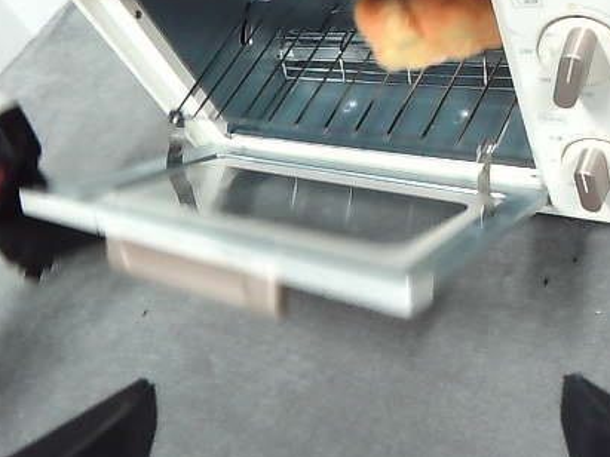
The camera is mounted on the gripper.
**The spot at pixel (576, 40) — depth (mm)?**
Roughly 268 mm from the viewpoint.

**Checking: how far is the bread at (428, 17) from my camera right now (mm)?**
I'd say 342 mm.

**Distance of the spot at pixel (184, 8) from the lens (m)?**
Roughly 0.487 m.

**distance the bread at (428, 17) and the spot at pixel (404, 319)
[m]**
Around 0.183 m.

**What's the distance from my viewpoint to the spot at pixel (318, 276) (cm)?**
Depth: 30.1 cm.

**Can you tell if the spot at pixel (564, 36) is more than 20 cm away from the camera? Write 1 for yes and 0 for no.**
1

